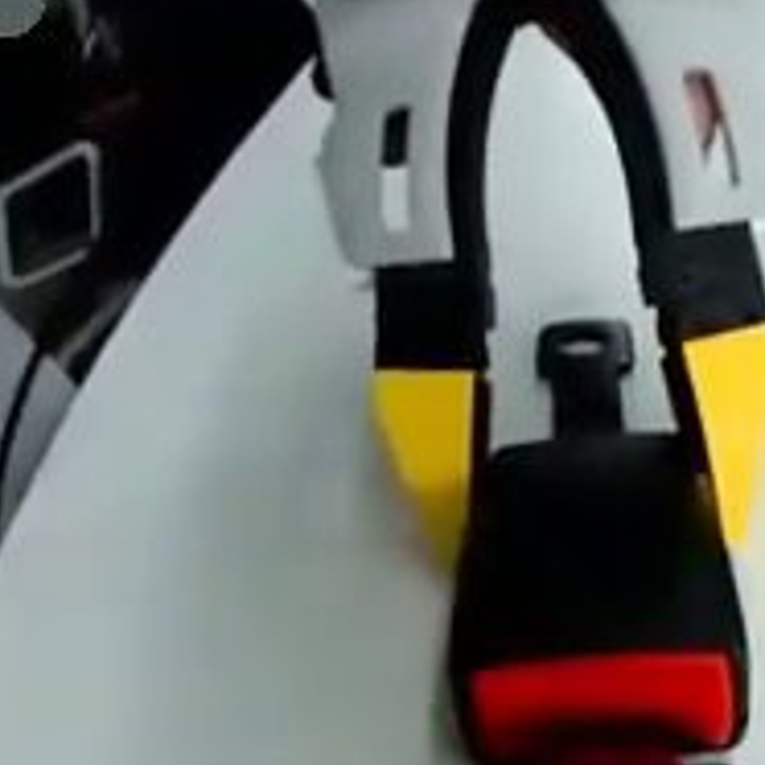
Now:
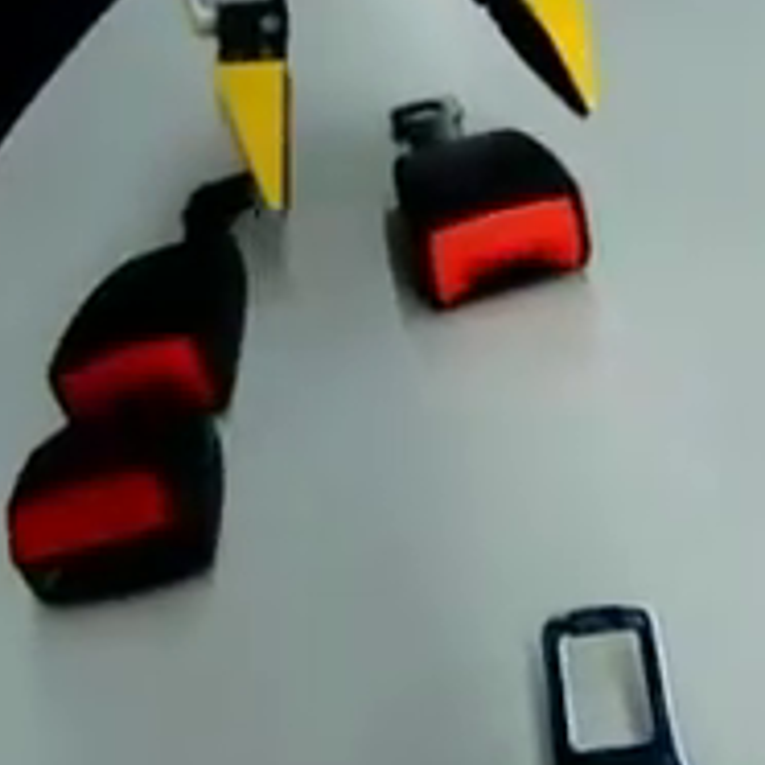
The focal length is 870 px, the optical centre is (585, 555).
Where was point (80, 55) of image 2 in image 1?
[298, 98]
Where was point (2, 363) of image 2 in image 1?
[263, 538]
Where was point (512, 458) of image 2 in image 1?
out of view
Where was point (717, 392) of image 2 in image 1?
out of view
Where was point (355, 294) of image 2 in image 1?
out of view
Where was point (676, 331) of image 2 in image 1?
out of view
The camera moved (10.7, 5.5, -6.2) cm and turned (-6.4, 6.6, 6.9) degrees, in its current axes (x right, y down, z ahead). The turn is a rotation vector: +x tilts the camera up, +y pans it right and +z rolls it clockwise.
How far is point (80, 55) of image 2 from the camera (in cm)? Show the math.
Same point in image 1: (298, 98)
Lens distortion: too large to triangulate
Depth by eye ≈ 54.1 cm
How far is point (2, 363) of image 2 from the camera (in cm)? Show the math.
Same point in image 1: (263, 538)
Lens distortion: too large to triangulate
Depth by eye ≈ 26.2 cm
